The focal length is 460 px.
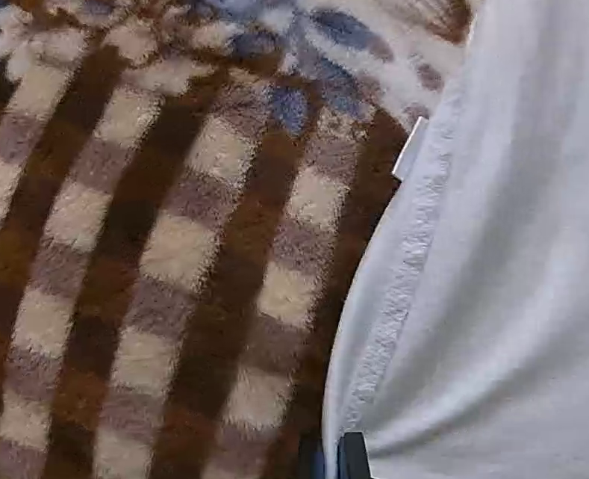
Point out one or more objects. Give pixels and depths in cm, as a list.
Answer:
- white garment [560,266]: 13.5 cm
- fleece blanket [97,208]: 11.1 cm

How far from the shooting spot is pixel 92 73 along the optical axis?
0.117 meters

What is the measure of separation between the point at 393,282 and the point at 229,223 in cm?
4.5

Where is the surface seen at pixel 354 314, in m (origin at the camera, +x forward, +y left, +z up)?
(0.113, -0.015, -0.019)

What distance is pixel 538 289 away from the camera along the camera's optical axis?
131 mm

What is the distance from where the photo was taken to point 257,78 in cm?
12.7

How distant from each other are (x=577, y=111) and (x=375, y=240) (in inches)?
4.32

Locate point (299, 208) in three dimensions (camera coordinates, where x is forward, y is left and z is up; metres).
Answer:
(0.123, -0.001, 0.008)

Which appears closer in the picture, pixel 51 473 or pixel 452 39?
pixel 51 473

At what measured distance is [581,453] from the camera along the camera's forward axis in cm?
12.5

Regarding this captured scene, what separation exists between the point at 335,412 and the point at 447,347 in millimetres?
37

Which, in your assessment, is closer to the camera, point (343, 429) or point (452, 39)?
point (343, 429)

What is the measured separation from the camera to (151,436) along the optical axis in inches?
4.18

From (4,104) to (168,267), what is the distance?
2.80 inches

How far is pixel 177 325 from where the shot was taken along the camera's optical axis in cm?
11.1

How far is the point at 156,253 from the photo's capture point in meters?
0.113

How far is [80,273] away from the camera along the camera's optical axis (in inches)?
4.26
